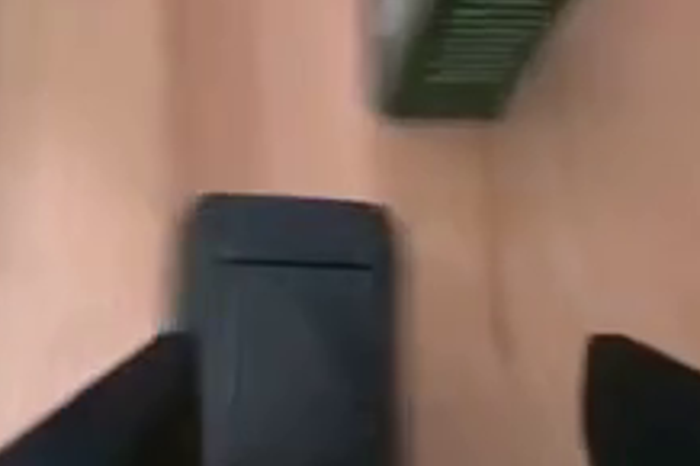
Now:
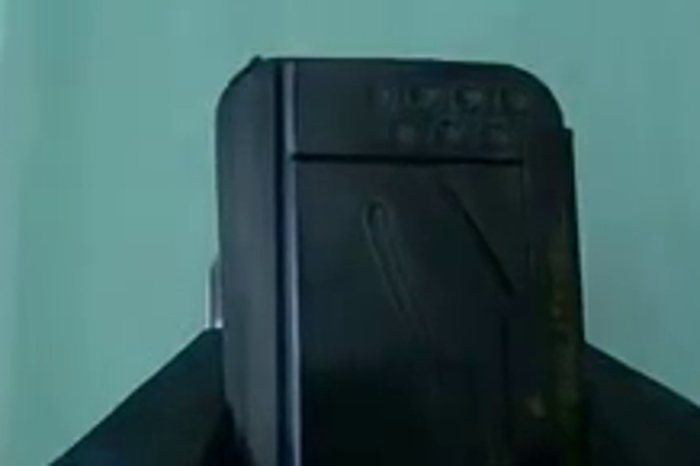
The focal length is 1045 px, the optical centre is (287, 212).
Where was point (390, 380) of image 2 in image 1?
moved
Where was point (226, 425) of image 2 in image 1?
on the gripper
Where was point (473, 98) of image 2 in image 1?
moved
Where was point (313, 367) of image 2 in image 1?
moved
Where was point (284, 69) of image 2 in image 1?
moved
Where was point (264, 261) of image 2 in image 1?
moved
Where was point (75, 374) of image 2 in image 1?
out of view
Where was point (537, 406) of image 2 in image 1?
on the gripper
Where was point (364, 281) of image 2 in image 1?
moved
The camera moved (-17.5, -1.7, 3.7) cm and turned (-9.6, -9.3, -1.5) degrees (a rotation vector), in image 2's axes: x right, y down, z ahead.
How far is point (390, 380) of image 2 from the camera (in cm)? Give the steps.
Match in image 1: it moved, so can't triangulate
Depth by eye ≈ 8.3 cm
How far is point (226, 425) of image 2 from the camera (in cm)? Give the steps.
Match in image 1: it moves with the camera, so can't triangulate
Depth by eye ≈ 8.5 cm
